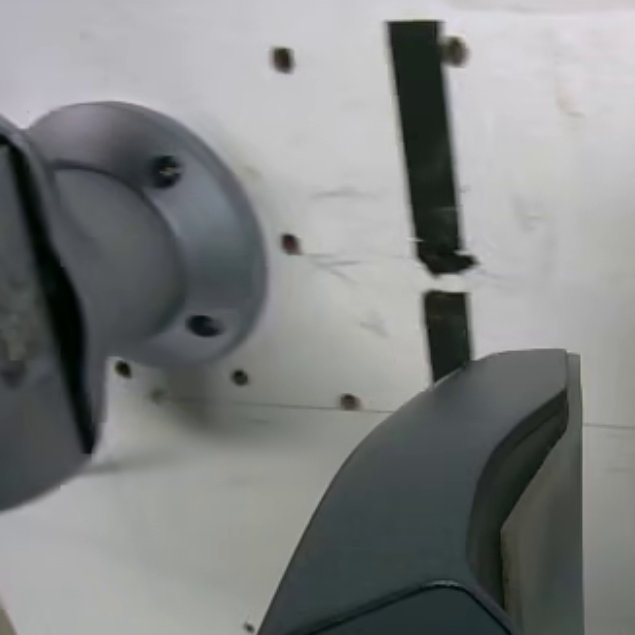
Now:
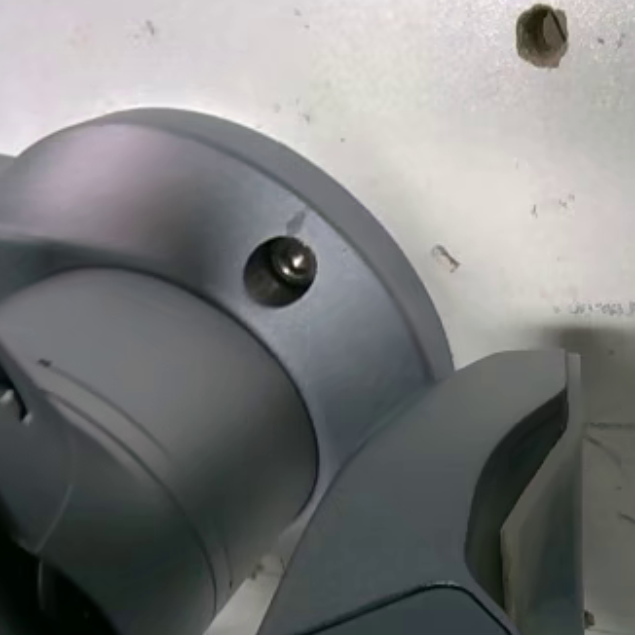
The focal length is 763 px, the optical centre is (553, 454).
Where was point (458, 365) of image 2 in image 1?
[264, 232]
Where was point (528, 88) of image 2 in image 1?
[281, 84]
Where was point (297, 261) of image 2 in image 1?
[176, 173]
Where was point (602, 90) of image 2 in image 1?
[311, 83]
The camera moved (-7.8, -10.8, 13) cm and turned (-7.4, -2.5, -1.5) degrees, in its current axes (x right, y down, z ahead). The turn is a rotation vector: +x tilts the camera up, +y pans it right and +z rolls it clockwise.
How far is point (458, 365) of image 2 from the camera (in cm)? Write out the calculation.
In image 1: (264, 232)
Lens distortion: small
Corrected for the turn = (264, 232) rotated by (7.4, 2.5, 1.5) degrees = (296, 117)
Parallax in y = 117 - 365 = -248 px
Pixels from centre = 117 - 454 = -337 px
Depth = (focal length × move down - pixels from centre × move ahead) / parallax = (763 × (-10.8) - (-337) × 13) / (-248) = (-8240.4 - (-4381)) / (-248) = -3859.4 / (-248) = 15.6 cm
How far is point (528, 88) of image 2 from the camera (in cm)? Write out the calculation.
In image 1: (281, 84)
Lens distortion: small
Corrected for the turn = (281, 84) rotated by (7.4, 2.5, 1.5) degrees = (311, -47)
Parallax in x = 311 - 528 = -217 px
Pixels from centre = 311 - 553 = -242 px
Depth = (focal length × move right - pixels from centre × move ahead) / parallax = (763 × (-7.8) - (-242) × 13) / (-217) = (-5951.4 - (-3146)) / (-217) = -2805.4 / (-217) = 12.9 cm
